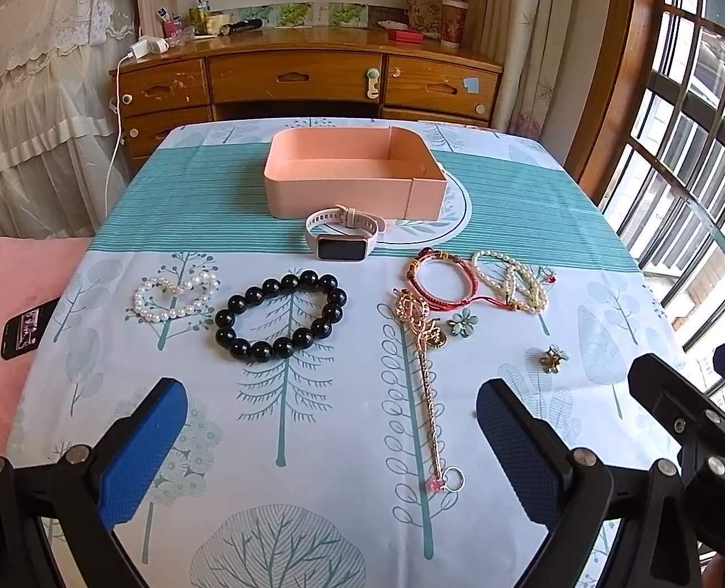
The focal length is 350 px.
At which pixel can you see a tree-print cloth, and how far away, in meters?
(286,466), 0.188 meters

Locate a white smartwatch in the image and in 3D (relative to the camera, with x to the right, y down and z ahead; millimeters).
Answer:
[342, 240], at (-17, -45, 288)

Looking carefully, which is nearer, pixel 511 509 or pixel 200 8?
pixel 511 509

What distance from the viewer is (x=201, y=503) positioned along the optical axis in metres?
0.16

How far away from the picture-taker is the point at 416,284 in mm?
286

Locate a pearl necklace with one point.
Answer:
(513, 279)

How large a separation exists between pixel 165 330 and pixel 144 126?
0.99m

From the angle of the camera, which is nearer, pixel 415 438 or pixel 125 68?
pixel 415 438

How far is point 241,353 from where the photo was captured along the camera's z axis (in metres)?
0.22

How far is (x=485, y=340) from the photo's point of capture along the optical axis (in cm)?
26.1

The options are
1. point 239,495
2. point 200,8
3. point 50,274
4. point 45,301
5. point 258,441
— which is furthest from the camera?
point 200,8

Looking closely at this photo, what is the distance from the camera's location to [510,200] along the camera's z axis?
1.308ft

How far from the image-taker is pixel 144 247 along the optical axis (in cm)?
29.4

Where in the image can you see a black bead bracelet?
(281,316)

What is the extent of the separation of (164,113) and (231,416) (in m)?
1.03

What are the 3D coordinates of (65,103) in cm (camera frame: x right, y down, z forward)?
(-90.2, -59.5, 63.8)

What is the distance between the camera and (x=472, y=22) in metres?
0.88

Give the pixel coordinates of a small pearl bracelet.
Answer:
[174, 293]

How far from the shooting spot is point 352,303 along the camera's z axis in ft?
0.90

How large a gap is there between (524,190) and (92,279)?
0.53 metres

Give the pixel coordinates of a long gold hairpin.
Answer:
[423,354]

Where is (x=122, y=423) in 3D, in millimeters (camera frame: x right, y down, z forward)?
(-65, 37, 73)

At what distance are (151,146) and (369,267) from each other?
1037 mm
